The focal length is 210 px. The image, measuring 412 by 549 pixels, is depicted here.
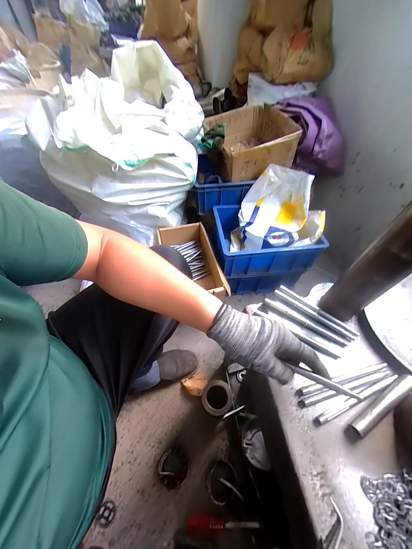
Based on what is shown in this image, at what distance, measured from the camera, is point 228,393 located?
23.61 inches

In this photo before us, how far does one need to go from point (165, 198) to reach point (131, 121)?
0.258 metres

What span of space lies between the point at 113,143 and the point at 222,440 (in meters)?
0.984

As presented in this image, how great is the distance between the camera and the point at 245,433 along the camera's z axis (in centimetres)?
62.9

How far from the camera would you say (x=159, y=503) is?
0.560m

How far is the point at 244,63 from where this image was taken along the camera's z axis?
1.074m

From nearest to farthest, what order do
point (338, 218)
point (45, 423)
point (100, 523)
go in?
point (45, 423)
point (100, 523)
point (338, 218)

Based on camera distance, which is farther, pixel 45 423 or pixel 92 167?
pixel 92 167

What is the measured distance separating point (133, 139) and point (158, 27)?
204.0 centimetres

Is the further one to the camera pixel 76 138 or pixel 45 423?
pixel 76 138

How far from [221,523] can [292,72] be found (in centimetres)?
158.7

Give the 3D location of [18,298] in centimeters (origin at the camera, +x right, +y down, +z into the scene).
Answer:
(-21.6, 2.8, 23.8)

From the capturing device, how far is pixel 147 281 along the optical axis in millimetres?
344

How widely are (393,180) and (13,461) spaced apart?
4.171 ft

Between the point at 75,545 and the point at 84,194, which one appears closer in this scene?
the point at 75,545

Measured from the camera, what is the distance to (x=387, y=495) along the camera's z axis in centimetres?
26.4

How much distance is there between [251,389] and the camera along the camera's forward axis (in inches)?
27.69

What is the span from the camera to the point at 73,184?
29.54 inches

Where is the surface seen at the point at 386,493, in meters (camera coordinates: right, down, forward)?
(0.231, 0.281, 0.265)

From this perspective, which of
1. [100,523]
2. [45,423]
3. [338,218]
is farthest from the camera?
[338,218]

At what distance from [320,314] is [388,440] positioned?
201mm

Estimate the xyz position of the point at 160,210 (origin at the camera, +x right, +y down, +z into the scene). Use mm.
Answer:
(-187, -262, 847)

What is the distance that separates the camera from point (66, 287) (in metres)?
0.938
